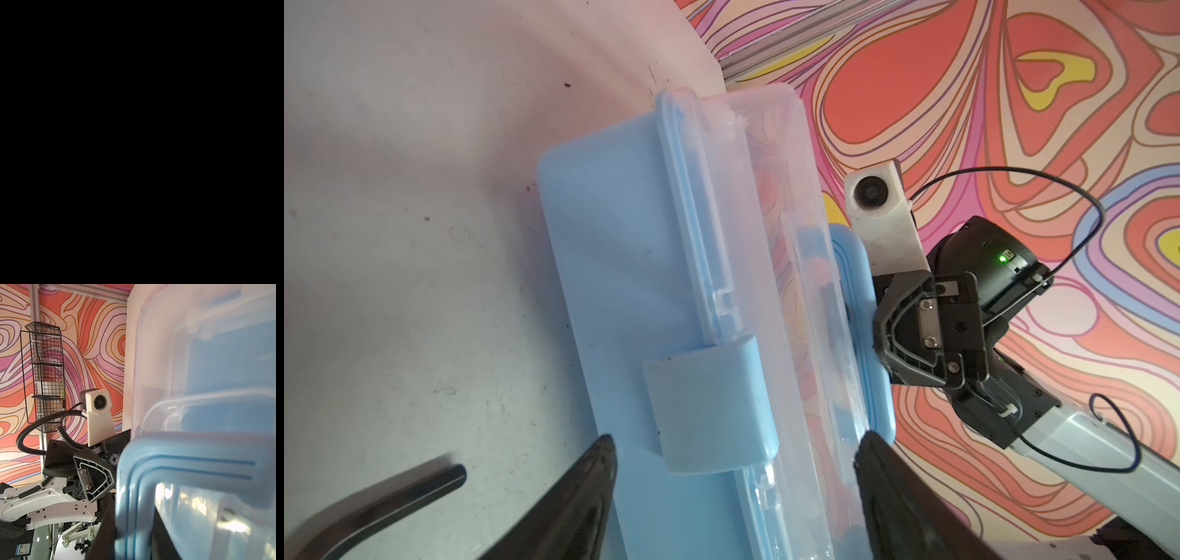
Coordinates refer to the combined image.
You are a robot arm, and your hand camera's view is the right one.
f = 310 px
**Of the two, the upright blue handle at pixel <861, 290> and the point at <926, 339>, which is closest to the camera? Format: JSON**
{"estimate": "upright blue handle at pixel <861, 290>"}

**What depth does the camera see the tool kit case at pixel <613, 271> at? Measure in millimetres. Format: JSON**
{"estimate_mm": 137}

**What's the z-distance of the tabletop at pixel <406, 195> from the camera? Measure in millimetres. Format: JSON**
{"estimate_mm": 125}

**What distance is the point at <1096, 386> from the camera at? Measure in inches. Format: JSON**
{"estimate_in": 20.7}

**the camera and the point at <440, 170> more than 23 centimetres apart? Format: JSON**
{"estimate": false}

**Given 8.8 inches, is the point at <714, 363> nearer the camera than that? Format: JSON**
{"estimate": true}

